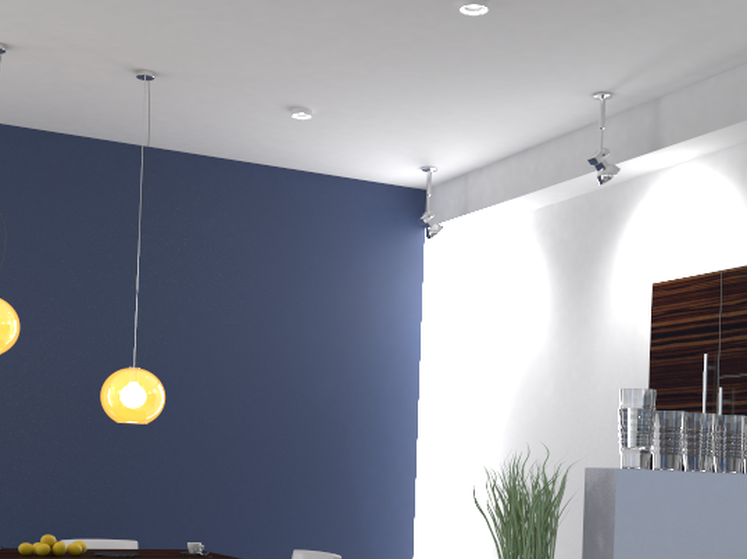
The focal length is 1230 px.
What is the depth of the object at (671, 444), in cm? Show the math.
Endpoints: (670, 410), (668, 469)
Physical size ≈ 12.0 cm
Apparent size = sqrt((670 - 668)^2 + (469 - 410)^2) = 59 px
Depth = focal length * physical size / apparent size = 1230 * 12.0 / 59 = 250.2 cm
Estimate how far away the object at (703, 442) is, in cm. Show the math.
Endpoints: (701, 412), (701, 471)
Physical size ≈ 11.9 cm
Apparent size = 471 - 412 = 59 px
Depth = focal length * physical size / apparent size = 1230 * 11.9 / 59 = 248.1 cm
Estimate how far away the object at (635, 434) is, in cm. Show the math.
Endpoints: (638, 407), (633, 468)
Physical size ≈ 12.1 cm
Apparent size = sqrt((638 - 633)^2 + (468 - 407)^2) = 61 px
Depth = focal length * physical size / apparent size = 1230 * 12.1 / 61 = 244.0 cm
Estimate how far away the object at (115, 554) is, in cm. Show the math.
Endpoints: (91, 552), (138, 552)
Physical size ≈ 25.8 cm
Apparent size = 138 - 91 = 47 px
Depth = focal length * physical size / apparent size = 1230 * 25.8 / 47 = 675.2 cm
